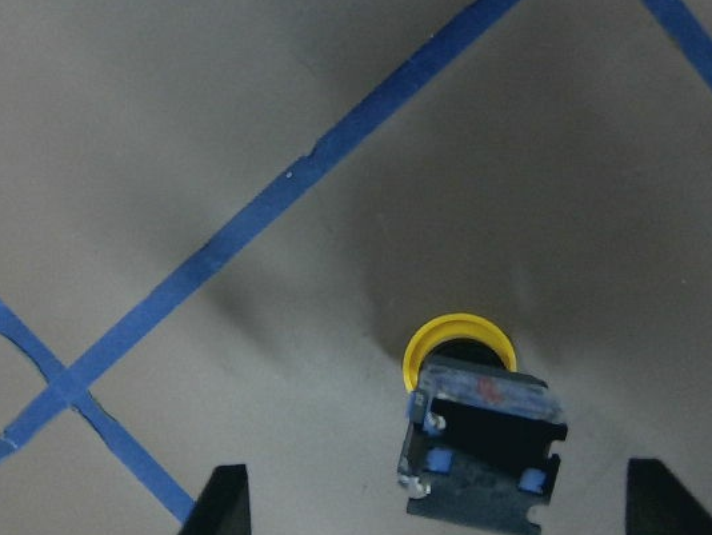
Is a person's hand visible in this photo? No, no hand is visible.
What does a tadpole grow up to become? A tadpole grows up to become a frog or a toad.
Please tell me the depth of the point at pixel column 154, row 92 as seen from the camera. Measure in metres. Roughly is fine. 0.21
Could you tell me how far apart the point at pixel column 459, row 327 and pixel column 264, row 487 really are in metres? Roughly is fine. 0.09
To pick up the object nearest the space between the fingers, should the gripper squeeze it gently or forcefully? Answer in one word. Gently
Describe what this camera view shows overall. A plain greyish surface is marked with strips of blue tape, two of which cross at the left. Near the bottom is a dark, boxy object with blue patches and notched edges, next to a round item with a yellow rim. Dark gripper fingers show at the bottom edge of the view.
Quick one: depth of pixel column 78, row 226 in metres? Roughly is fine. 0.22
